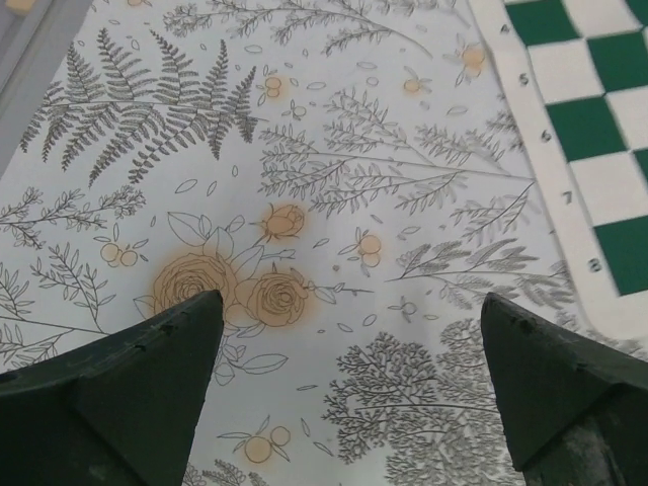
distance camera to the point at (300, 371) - 0.198 meters
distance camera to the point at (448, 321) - 0.201 meters
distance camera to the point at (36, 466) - 0.067 meters
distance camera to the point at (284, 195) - 0.226 meters
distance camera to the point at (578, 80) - 0.239 meters
